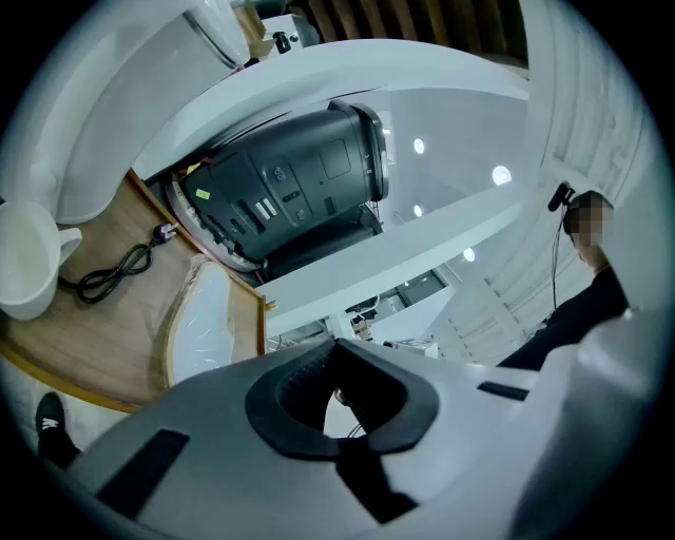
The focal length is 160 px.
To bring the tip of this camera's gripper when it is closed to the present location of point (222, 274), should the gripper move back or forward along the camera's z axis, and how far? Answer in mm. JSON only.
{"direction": "forward", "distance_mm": 180}

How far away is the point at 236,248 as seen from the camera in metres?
0.809

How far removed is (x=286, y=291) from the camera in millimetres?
825

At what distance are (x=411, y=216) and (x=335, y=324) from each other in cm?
504.2

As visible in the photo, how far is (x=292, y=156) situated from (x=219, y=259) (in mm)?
643

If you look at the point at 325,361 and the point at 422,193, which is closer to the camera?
the point at 325,361

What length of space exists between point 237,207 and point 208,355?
0.664m

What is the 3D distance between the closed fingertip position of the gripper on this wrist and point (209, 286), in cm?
27.5

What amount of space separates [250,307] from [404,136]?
15.985 feet

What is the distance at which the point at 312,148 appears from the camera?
22.56 inches

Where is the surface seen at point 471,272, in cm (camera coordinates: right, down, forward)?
(244.2, 12.4, 237.2)

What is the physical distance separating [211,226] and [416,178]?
4.909 meters

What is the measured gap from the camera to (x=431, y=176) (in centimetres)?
350.2

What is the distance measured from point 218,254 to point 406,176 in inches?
195.45

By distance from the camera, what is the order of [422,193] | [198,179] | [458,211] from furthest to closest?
[422,193], [458,211], [198,179]

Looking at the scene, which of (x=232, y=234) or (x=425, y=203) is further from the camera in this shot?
(x=425, y=203)

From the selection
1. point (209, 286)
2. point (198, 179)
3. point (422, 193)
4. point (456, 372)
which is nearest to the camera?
point (456, 372)

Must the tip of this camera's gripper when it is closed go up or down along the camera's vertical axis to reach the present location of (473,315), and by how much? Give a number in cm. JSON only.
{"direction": "down", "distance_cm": 95.1}

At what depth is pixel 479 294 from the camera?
89.67 inches

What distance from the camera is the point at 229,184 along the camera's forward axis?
0.554 meters

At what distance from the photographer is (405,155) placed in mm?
3640

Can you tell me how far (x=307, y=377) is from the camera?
7.4cm

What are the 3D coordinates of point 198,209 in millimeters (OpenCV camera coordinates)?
(-623, -255, 562)

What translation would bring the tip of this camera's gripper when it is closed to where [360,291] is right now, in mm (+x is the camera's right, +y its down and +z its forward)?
(112, 80, 700)

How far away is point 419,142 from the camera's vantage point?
3.141 meters

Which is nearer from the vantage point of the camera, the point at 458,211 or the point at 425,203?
the point at 458,211

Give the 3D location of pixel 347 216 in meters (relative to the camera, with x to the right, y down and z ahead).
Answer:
(0.082, -0.382, 1.201)
